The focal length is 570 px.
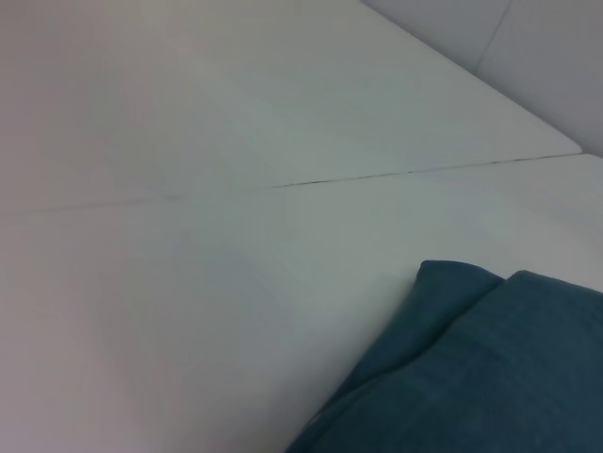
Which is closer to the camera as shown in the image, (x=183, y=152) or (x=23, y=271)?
(x=23, y=271)

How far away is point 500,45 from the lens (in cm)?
80.1

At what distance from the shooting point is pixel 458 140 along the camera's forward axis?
23.38 inches

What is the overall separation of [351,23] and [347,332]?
642 mm

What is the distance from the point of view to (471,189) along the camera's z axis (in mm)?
504

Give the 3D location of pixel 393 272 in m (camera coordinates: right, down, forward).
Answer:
(0.061, 0.026, 0.359)

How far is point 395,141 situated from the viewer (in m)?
0.535

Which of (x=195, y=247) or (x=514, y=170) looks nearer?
(x=195, y=247)

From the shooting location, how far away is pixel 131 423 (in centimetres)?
22.0

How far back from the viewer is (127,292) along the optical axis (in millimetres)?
272

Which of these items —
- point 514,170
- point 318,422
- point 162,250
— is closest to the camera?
point 318,422

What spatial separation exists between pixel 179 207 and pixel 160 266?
57mm

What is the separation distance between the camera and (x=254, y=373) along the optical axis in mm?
259

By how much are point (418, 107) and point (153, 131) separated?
0.342 m

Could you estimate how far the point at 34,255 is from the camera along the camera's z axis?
0.272 m

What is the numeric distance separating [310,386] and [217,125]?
0.245m

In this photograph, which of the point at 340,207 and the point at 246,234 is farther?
the point at 340,207

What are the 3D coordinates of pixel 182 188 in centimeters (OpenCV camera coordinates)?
(-7.0, -2.6, 35.6)

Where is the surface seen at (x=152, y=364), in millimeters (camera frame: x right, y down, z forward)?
(-61, 57, 244)

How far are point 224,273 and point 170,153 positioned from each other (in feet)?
0.386

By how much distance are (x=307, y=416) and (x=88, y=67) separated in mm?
329

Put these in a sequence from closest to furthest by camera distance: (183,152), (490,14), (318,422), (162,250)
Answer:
(318,422) → (162,250) → (183,152) → (490,14)

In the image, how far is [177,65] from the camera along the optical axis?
0.507 m
